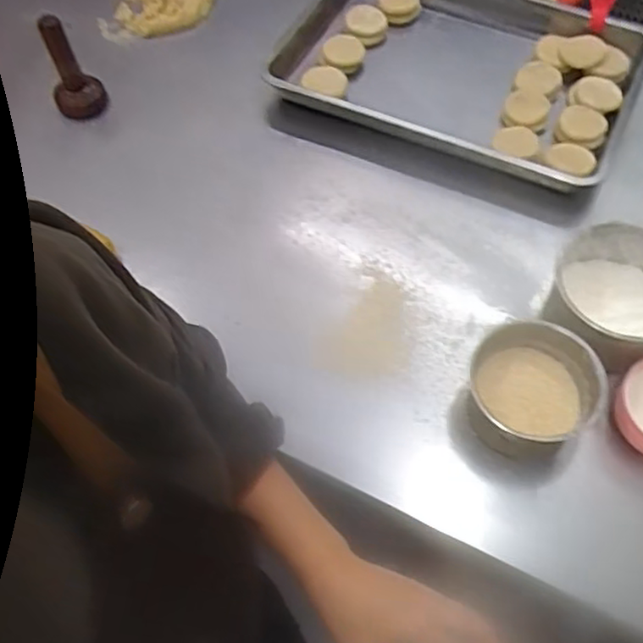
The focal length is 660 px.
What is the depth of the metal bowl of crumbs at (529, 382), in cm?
67.3
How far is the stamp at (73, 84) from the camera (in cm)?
86.6
